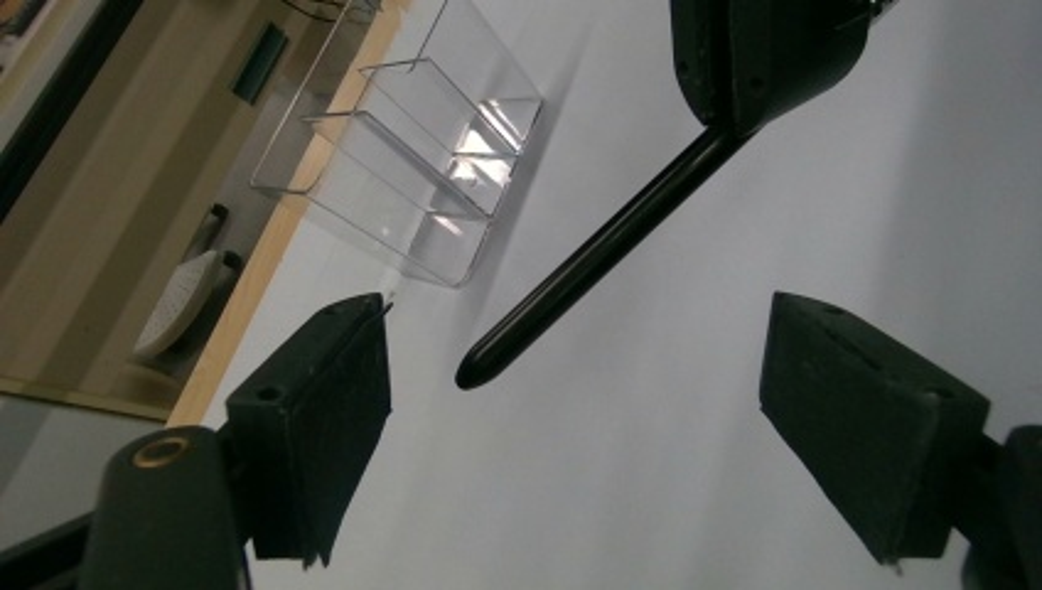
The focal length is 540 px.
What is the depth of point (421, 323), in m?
0.30
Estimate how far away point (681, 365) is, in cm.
20.9
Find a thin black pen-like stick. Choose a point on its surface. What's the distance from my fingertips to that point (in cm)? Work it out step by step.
Where the fingertips would meet: at (567, 329), depth ≈ 11.4 cm
Thin black pen-like stick: at (699, 161), depth ≈ 10.3 cm
Forward = object depth - fingertip depth = 10.3 - 11.4 = -1.1 cm
Right of the fingertips ≈ 2.4 cm
Down from the fingertips ≈ -3.3 cm
Straight-line distance = sqrt(forward^2 + right^2 + down^2) = sqrt((-1.1)^2 + 2.4^2 + (-3.3)^2) = 4.2 cm
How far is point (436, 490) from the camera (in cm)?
25.0
